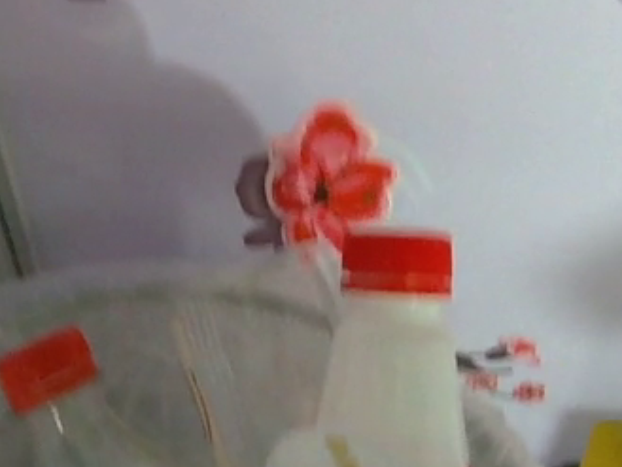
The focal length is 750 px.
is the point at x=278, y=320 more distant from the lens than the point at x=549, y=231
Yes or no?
no
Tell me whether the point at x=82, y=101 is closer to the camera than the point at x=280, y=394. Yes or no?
no
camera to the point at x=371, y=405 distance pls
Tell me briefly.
Roughly 193 mm from the viewpoint.
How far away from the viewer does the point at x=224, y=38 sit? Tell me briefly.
Looks like 356 mm.
